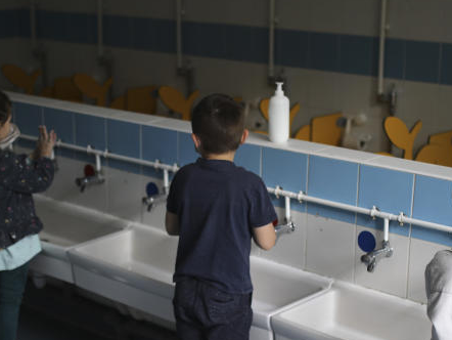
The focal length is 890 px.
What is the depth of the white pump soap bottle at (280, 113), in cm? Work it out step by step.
Opposite edges: (279, 81), (278, 145)
True span ≈ 23.4 cm
Span in pixels = √((279 - 278)² + (145 - 81)²) = 64 px
Distance from the camera = focal length · true span / span in pixels = 890 · 23.4 / 64 = 325.4 cm
